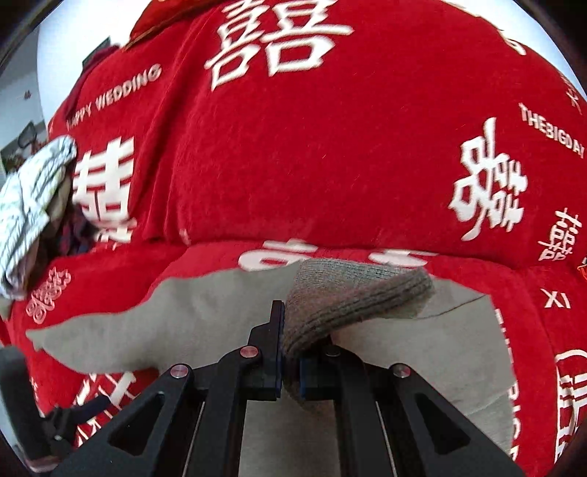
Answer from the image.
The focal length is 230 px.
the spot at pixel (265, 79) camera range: 26.4 cm
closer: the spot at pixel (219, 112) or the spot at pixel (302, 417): The spot at pixel (302, 417)
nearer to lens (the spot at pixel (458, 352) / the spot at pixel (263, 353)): The spot at pixel (263, 353)
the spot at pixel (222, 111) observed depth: 30.1 cm
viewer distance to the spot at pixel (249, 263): 37.9 cm
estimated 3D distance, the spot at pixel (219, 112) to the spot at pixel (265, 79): 9.2 cm
